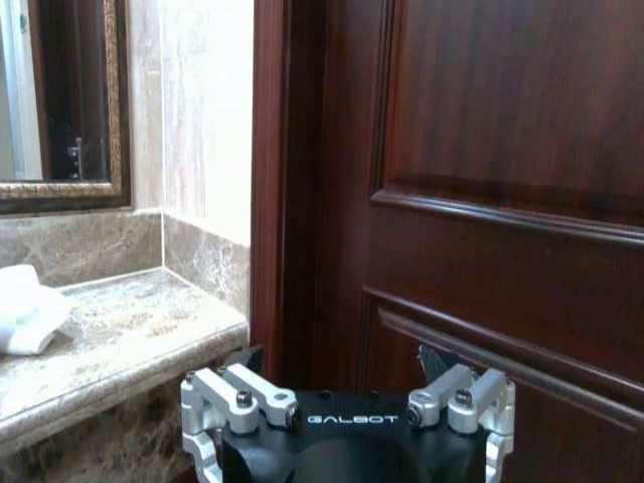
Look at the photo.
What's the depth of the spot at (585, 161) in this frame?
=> about 39.9 cm
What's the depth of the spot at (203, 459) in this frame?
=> about 14.5 cm
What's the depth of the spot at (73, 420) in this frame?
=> about 43.9 cm
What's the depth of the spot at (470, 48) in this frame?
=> about 46.7 cm
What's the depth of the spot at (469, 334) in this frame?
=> about 50.1 cm
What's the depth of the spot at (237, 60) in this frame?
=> about 65.3 cm
